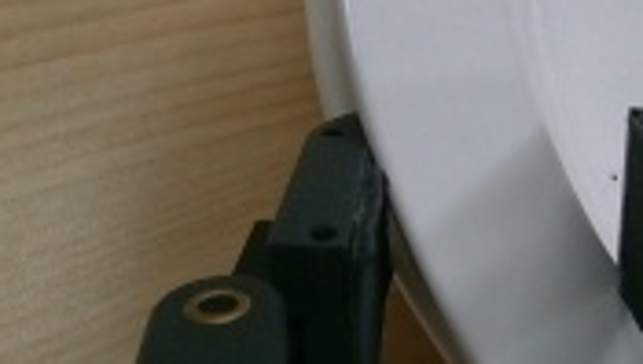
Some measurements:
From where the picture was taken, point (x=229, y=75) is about 16.4 centimeters away.
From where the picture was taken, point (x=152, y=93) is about 15.4 centimeters away.
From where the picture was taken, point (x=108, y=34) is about 15.7 centimeters away.
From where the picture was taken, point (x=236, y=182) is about 15.3 centimeters away.
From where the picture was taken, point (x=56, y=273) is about 13.2 centimeters away.
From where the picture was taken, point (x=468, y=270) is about 8.8 centimeters away.
